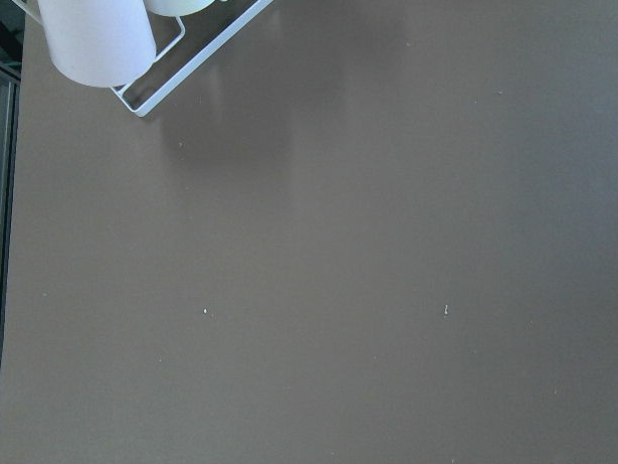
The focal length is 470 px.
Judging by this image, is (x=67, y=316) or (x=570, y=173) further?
(x=67, y=316)

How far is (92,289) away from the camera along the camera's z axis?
42.1 centimetres

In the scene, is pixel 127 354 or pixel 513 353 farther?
pixel 127 354

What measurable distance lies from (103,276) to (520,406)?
0.374m

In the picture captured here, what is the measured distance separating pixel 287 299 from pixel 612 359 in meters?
0.269

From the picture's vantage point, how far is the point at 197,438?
401mm

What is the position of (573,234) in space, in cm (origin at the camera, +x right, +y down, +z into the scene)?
(21.9, 0.2, 38.8)

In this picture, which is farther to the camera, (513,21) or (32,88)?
(32,88)

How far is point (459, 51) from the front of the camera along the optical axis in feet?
1.344

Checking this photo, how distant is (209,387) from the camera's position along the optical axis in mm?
404

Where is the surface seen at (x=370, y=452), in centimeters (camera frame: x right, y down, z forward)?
(5.1, 18.3, 38.7)

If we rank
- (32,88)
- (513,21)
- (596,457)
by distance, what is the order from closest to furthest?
(596,457)
(513,21)
(32,88)

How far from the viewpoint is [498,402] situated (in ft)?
1.253

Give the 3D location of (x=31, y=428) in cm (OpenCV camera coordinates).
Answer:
(-24.9, 17.6, 41.5)

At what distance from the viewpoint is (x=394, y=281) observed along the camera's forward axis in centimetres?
39.8

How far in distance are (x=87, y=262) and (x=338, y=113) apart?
0.861ft

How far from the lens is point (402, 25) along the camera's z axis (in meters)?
0.416

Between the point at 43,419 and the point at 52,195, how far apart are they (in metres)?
0.202

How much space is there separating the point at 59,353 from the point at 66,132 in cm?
20.3

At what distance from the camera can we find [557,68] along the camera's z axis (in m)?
0.401

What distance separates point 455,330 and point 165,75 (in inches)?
13.50

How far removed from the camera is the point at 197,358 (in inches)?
16.02

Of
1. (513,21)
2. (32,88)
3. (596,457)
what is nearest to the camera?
(596,457)
